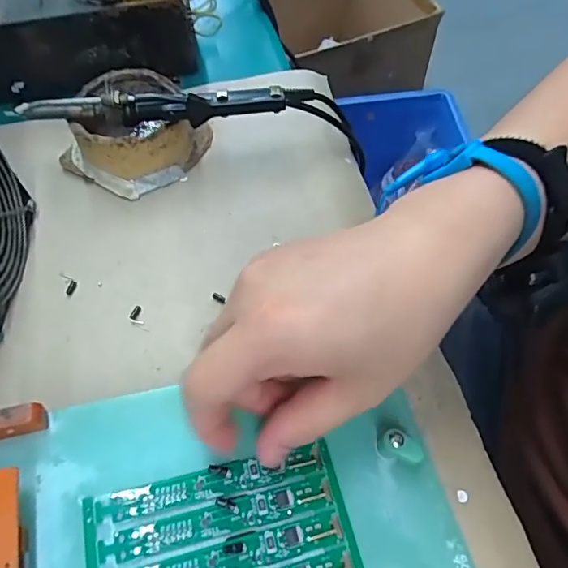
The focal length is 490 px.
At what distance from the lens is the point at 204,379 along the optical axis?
20.7 cm

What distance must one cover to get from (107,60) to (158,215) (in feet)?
0.501

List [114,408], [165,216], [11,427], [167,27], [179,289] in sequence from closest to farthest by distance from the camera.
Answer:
1. [11,427]
2. [114,408]
3. [179,289]
4. [165,216]
5. [167,27]

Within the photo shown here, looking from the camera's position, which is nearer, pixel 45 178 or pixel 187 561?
pixel 187 561

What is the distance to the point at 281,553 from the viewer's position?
0.751 ft

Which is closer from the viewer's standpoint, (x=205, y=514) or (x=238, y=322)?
(x=238, y=322)

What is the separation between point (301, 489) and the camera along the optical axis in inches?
9.65

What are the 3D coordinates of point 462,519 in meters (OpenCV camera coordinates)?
(0.092, 0.121, 0.252)

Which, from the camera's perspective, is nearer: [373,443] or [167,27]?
[373,443]

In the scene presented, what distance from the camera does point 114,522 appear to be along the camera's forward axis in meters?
0.226

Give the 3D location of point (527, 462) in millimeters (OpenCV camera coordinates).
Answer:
(171, 126, 345)

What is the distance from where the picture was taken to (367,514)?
24.6cm

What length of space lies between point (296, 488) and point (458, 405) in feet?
0.380

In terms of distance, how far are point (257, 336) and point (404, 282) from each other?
0.066m

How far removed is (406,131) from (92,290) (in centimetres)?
99.5

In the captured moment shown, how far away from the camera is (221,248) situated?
0.341 m

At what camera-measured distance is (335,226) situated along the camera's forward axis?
13.86 inches

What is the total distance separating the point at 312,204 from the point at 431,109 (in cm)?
88.1

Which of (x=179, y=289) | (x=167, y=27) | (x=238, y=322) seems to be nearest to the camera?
(x=238, y=322)

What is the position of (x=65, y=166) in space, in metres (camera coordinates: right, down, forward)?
(-0.167, -0.090, 0.376)

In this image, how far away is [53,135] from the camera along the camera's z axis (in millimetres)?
399

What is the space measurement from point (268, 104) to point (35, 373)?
9.13 inches

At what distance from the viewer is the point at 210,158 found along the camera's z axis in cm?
38.7
